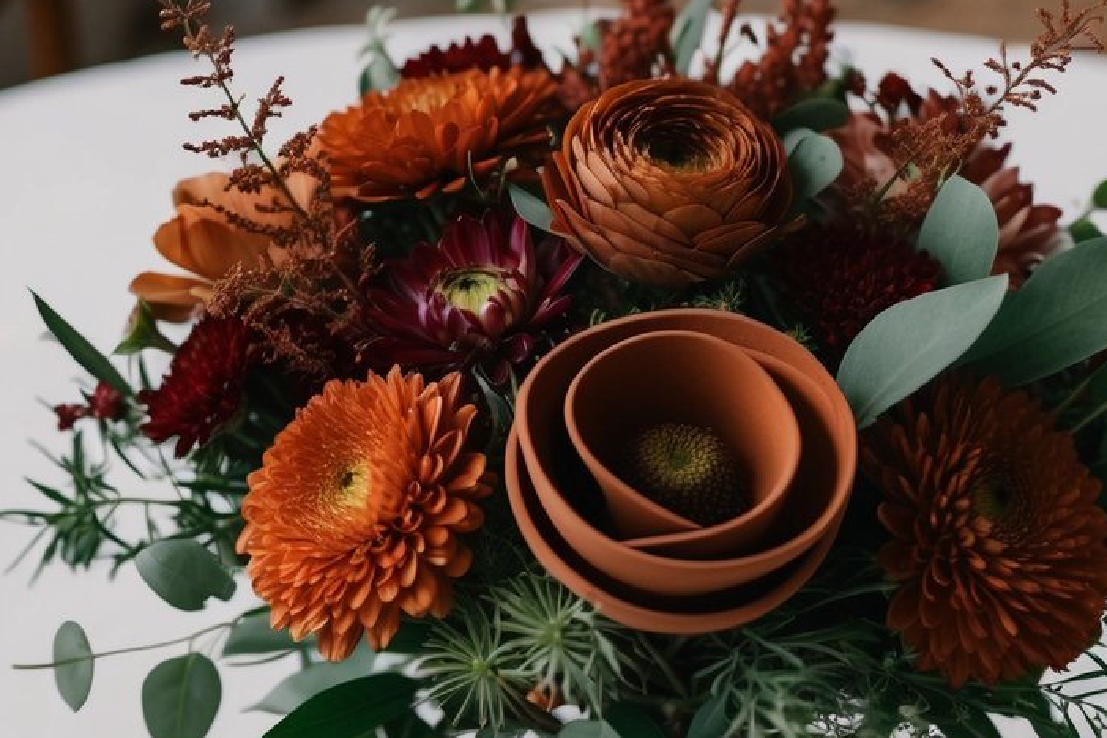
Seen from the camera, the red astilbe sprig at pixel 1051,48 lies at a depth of 87.2 centimetres.
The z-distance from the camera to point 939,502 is 83.8 centimetres.
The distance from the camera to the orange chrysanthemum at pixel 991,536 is 83.5 centimetres.
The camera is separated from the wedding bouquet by 83.3 centimetres.
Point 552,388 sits 84.0 centimetres from the camera.
